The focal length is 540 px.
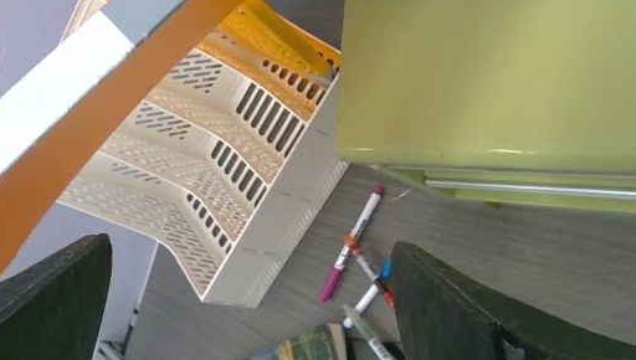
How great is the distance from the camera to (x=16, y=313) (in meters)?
0.087

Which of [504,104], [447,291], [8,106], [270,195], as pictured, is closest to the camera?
[447,291]

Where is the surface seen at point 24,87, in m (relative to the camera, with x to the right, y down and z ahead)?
(-0.105, -0.033, 0.181)

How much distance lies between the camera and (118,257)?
0.903 meters

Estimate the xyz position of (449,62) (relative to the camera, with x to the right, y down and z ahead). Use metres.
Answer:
(0.082, -0.075, 0.355)

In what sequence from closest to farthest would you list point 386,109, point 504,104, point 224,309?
point 504,104
point 386,109
point 224,309

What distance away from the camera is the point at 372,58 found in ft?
1.300

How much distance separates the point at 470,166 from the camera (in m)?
0.356

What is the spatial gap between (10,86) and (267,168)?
1.296 feet

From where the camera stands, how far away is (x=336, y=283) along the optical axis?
1.983 ft

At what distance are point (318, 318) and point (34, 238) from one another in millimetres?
485

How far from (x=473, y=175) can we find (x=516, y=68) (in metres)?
0.136

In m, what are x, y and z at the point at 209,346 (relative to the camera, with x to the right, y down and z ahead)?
(-0.151, 0.232, 0.728)

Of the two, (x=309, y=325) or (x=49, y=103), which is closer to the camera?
(x=49, y=103)

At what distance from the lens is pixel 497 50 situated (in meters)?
0.333

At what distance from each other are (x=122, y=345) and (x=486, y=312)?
94.6 centimetres

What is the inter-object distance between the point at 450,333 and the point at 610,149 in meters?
0.226

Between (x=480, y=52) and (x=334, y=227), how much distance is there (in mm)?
330

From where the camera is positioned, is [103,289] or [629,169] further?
[629,169]

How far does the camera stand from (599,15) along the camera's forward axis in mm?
298

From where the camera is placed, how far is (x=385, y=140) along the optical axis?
38.3 centimetres

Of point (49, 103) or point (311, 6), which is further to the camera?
point (311, 6)

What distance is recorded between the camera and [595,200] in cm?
43.4
